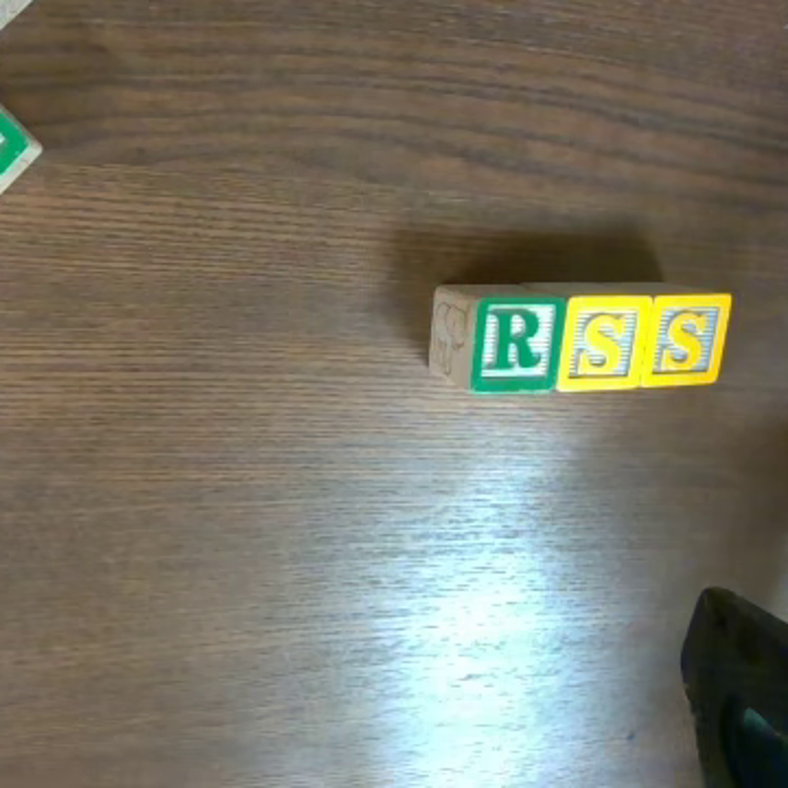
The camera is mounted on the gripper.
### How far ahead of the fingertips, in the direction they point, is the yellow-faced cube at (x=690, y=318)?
Approx. 14.6 cm

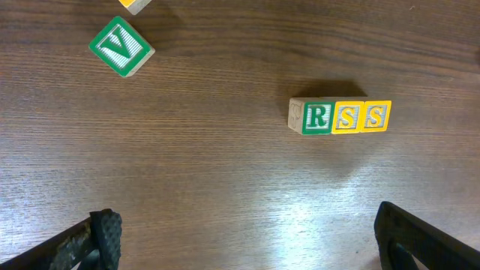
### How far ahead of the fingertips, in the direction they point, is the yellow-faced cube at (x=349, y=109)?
Approx. 14.0 cm

